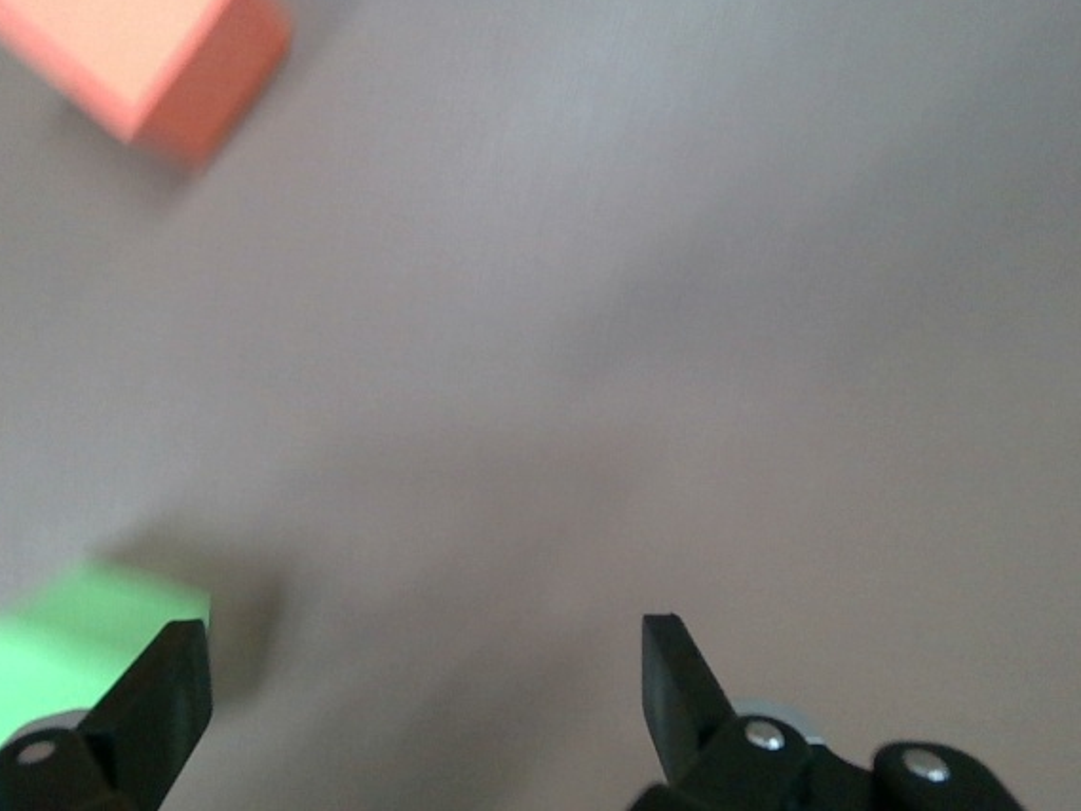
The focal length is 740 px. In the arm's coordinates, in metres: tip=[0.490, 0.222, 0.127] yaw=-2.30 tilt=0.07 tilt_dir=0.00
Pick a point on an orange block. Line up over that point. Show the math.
Orange block: at (133, 2)
Where the gripper would land: (463, 487)
Error right in the image ≈ -0.097 m
Error up in the image ≈ 0.167 m
Image right, in the arm's axes = (cos(yaw), sin(yaw)) = (cos(-2.30), sin(-2.30)) = (-0.666, -0.746)
Image up, in the arm's axes = (-sin(yaw), cos(yaw)) = (0.746, -0.666)
Move = error right * image right + error up * image up = -0.097 * (-0.666, -0.746) + 0.167 * (0.746, -0.666) = (0.189, -0.039) m
Goal = tip + move = (0.490, 0.222) + (0.189, -0.039) = (0.679, 0.183) m
Length of the move = sqrt(0.189^2 + (-0.039)^2) = 0.193 m
Lined up to begin with (within 0.02 m)? 0.193 >= 0.02, so no
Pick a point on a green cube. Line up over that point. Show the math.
Green cube: at (48, 654)
Where the gripper would land: (463, 487)
Error right in the image ≈ -0.141 m
Error up in the image ≈ -0.047 m
Image right, in the arm's axes = (cos(yaw), sin(yaw)) = (cos(-2.30), sin(-2.30)) = (-0.666, -0.746)
Image up, in the arm's axes = (-sin(yaw), cos(yaw)) = (0.746, -0.666)
Move = error right * image right + error up * image up = -0.141 * (-0.666, -0.746) + (-0.047) * (0.746, -0.666) = (0.059, 0.136) m
Goal = tip + move = (0.490, 0.222) + (0.059, 0.136) = (0.549, 0.358) m
Length of the move = sqrt(0.059^2 + 0.136^2) = 0.148 m
Lined up to begin with (within 0.02 m)? 0.148 >= 0.02, so no
